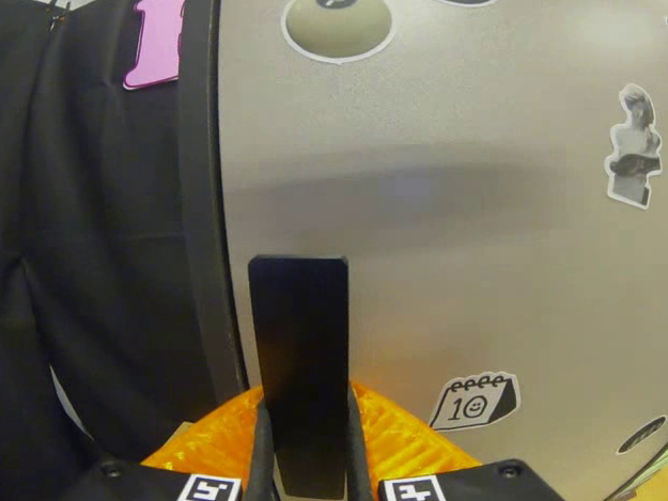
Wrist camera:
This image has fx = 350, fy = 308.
Checking: how far is the cabinet door seen at (x=481, y=205) from my camera right now?
121 millimetres
In this picture, how far from the camera is the spot at (x=30, y=230)?
640 millimetres
How far is the spot at (x=408, y=43) from where the picture was taken?
110 millimetres
How far away from the viewer does the spot at (x=283, y=89) sit?
121 millimetres
Is it the case that the spot at (x=331, y=225) lies farther from the camera than the spot at (x=263, y=357)? Reply YES or NO.
YES
For this image, determine the depth of the spot at (x=279, y=66).
119 millimetres
Camera distance of the spot at (x=346, y=124)?
121 millimetres
